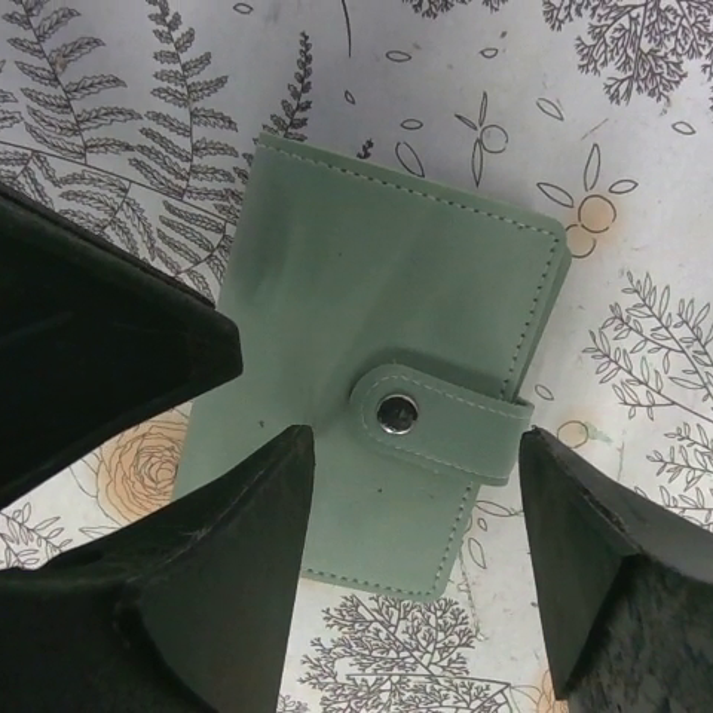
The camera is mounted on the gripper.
- From the fingertips, how far forward (along the gripper axis) is the card holder at (385, 418) (cm)?
- 0.6 cm
- How far is the card holder at (385, 418) laterally from where the fingertips are (cm)?
- left by 0.7 cm
